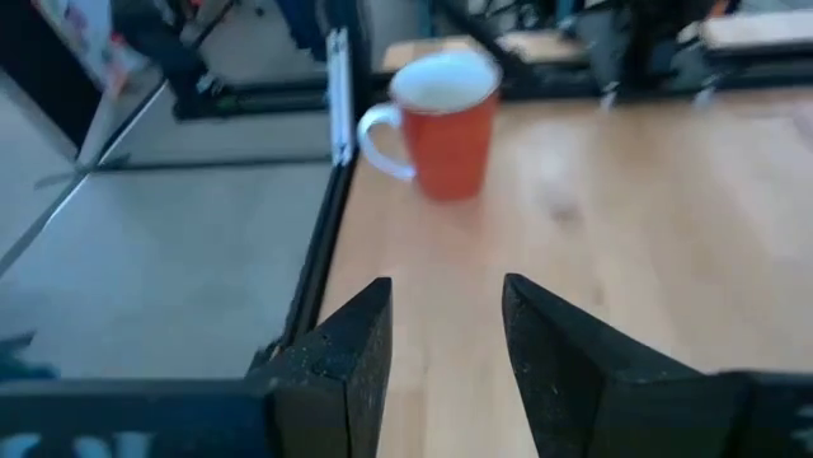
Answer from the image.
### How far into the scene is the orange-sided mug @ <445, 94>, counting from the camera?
Around 34.8 centimetres

